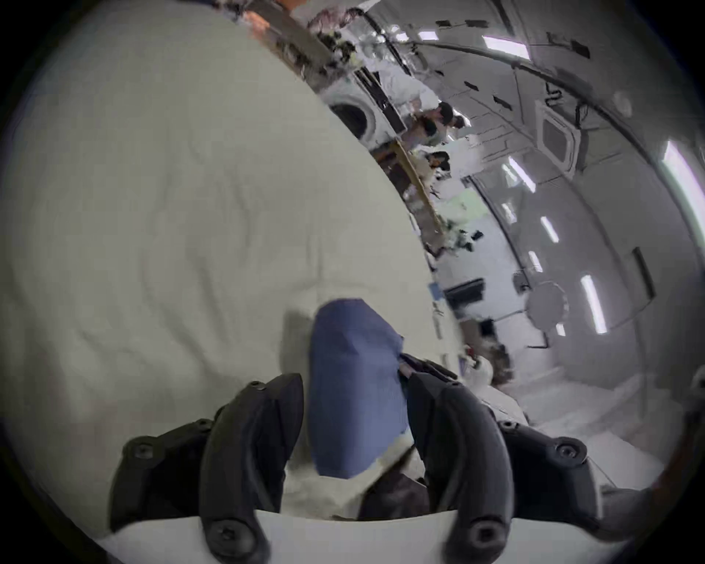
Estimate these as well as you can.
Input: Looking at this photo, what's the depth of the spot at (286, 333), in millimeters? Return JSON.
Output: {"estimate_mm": 167}
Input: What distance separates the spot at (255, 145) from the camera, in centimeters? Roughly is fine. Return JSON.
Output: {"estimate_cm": 19}
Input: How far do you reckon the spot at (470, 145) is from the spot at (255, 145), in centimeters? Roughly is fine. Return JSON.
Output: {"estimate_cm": 746}
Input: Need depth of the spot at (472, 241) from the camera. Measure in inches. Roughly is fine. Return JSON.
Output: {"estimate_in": 151}
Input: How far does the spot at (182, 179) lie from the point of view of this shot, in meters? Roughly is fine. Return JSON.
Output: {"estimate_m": 0.11}
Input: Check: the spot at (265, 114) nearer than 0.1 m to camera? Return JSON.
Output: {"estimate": false}
